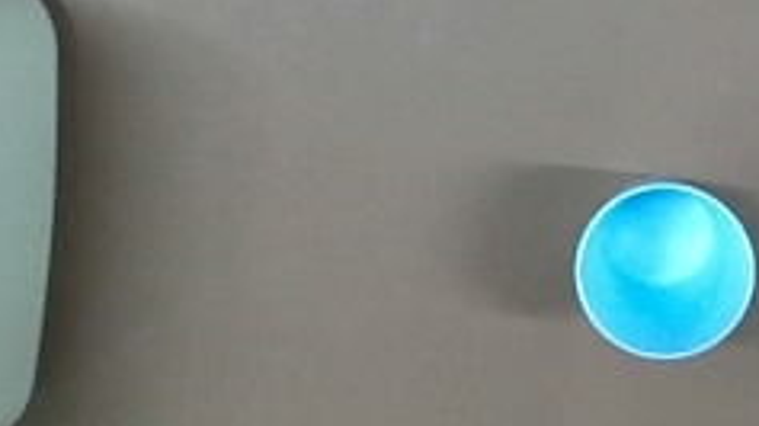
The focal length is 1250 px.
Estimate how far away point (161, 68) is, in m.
0.626
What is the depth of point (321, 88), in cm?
62.2
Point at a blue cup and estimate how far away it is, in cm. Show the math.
Position in the image: (667, 261)
Opposite edges: (574, 270), (754, 270)
Apparent size = 754 - 574 = 180 px
Actual size ≈ 8.1 cm
Depth = focal length * actual size / apparent size = 1250 * 8.1 / 180 = 56.2 cm
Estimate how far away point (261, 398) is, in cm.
63.9
